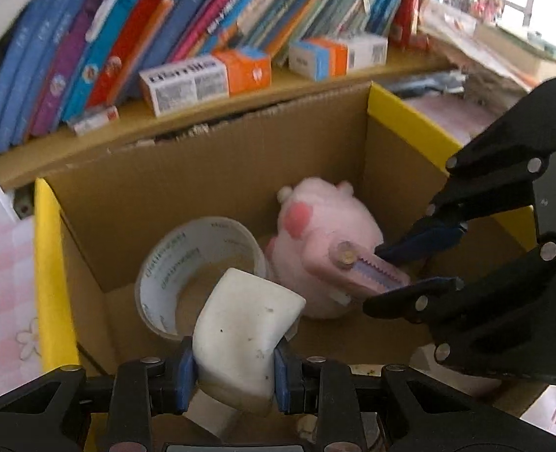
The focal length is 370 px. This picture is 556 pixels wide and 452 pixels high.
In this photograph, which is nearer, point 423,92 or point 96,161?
point 96,161

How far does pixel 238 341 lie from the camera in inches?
5.12

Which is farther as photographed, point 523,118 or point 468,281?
point 468,281

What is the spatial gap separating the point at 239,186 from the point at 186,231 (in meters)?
0.048

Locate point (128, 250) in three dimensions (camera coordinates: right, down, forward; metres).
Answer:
(-0.103, 0.016, 0.237)

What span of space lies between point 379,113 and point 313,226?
106 mm

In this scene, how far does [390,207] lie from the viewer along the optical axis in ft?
0.913

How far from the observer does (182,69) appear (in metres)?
0.368

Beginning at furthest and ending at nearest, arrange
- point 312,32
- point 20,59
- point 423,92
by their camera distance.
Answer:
point 423,92 > point 312,32 > point 20,59

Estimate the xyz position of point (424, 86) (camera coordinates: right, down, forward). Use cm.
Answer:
(23.9, -22.6, 52.9)

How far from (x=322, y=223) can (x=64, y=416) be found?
169mm

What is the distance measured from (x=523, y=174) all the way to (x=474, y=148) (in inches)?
1.45

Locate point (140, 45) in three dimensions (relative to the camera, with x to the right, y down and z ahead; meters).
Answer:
(-0.146, -0.204, 0.352)

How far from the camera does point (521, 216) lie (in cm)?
16.5

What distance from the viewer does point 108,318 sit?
0.779 feet

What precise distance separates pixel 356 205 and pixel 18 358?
0.268 meters

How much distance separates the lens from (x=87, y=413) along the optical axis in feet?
0.256

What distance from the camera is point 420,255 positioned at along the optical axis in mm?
183

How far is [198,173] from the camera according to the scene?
0.739 feet

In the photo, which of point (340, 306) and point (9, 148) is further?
point (9, 148)

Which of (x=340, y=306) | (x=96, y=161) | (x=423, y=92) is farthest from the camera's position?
(x=423, y=92)

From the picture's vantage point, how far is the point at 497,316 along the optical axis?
11.1 centimetres

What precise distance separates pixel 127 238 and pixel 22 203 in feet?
0.690
